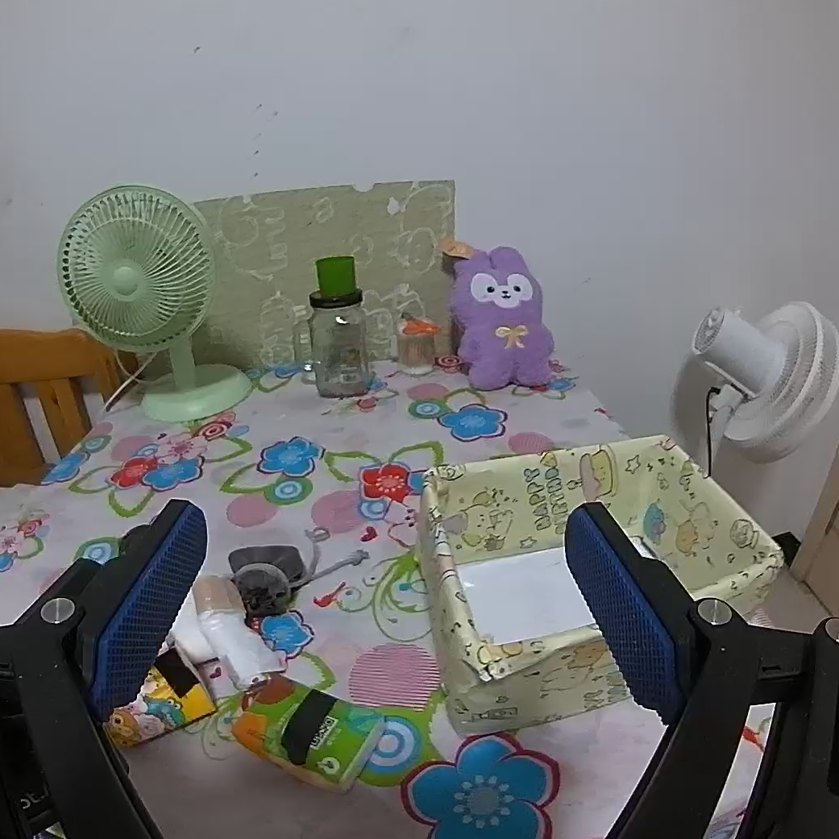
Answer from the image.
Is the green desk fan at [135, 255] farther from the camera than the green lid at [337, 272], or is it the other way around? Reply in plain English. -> Checking the green desk fan at [135, 255] against the green lid at [337, 272], the farther from the camera turns out to be the green lid.
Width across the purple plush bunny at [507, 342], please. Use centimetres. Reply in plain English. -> The true width of the purple plush bunny at [507, 342] is 12.0 cm.
